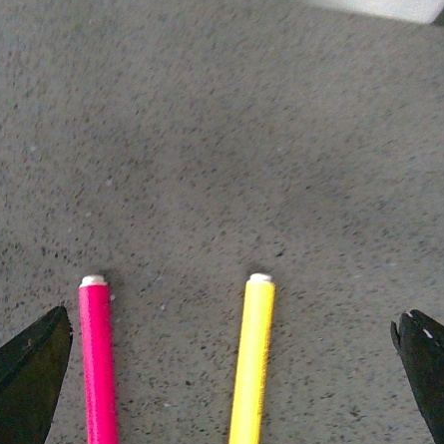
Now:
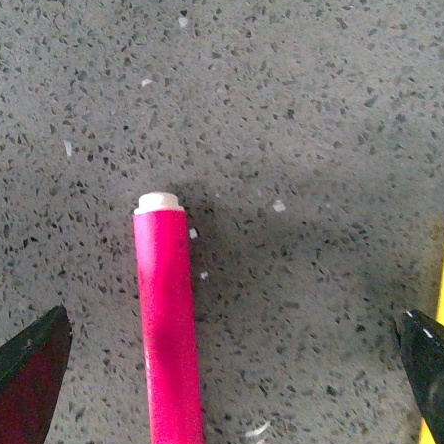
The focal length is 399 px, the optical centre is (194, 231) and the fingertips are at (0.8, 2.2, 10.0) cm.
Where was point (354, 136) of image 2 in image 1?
[199, 243]
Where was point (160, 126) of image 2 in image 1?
[95, 238]
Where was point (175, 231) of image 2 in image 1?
[101, 297]
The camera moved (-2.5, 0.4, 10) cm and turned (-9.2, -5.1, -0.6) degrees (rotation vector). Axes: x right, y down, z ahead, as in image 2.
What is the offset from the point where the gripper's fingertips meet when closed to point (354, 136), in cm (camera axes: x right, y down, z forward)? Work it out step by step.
Same point in image 1: (199, 243)
Lens distortion: small
Without the rotation = (199, 243) rotated by (9.2, 5.1, 0.6) degrees = (235, 179)
Disparity in x = 235 − 354 = -119 px
Pixels from centre = 235 − 194 = 41 px
Depth = (focal length × move right − pixels from centre × move ahead) / disparity = (399 × (-2.5) − 41 × 10) / (-119) = (-997.5 − 410) / (-119) = -1407.5 / (-119) = 11.8 cm
Right of the camera = (x − centre x) × depth / focal length = (354 − 194) × 11.8 / 399 = 4.7 cm
Down from the camera = (y − centre y) × depth / focal length = (136 − 231) × 11.8 / 399 = -2.8 cm
From the fingertips = (right, down, depth) − fingertips = (4.7, -2.8, 11.8) − (0.8, 2.2, 10.0) = (3.9, -5.0, 1.8) cm
Between the fingers? no
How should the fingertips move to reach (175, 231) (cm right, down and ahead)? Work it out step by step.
Same point in image 1: (101, 297)
Lens distortion: small
Without the rotation = (101, 297) rotated by (9.2, 5.1, 0.6) degrees = (138, 231)
Disparity in x = 138 − 175 = -37 px
Pixels from centre = 138 − 194 = -56 px
Depth = (focal length × move right − pixels from centre × move ahead) / disparity = (399 × (-2.5) − (-56) × 10) / (-37) = (-997.5 − (-560)) / (-37) = -437.5 / (-37) = 11.8 cm
Right of the camera = (x − centre x) × depth / focal length = (175 − 194) × 11.8 / 399 = -0.6 cm
Down from the camera = (y − centre y) × depth / focal length = (231 − 231) × 11.8 / 399 = 0.0 cm
From the fingertips = (right, down, depth) − fingertips = (-0.6, 0.0, 11.8) − (0.8, 2.2, 10.0) = (-1.4, -2.2, 1.8) cm
Between the fingers? no
